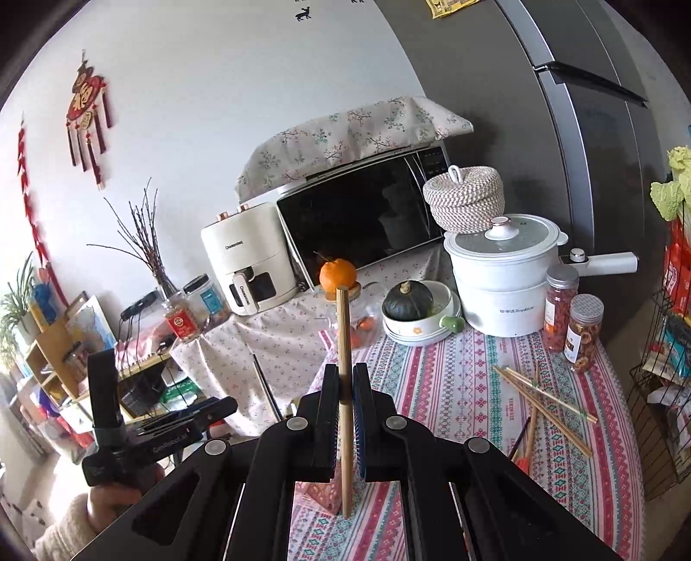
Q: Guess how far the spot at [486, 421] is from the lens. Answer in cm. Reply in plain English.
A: The spot at [486, 421] has a depth from the camera of 32.9 cm.
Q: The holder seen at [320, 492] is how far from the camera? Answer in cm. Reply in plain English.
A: The depth of the holder seen at [320, 492] is 26.1 cm.
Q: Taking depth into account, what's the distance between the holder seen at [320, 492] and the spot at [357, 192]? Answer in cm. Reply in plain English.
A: In the real scene, the holder seen at [320, 492] and the spot at [357, 192] are separated by 60.2 cm, point to point.
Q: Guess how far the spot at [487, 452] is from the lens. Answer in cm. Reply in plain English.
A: Along the camera's viewing axis, the spot at [487, 452] is 6.2 cm out.
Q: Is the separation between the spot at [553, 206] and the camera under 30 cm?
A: nope
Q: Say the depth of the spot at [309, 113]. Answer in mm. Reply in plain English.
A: In camera coordinates, the spot at [309, 113] has a depth of 759 mm.
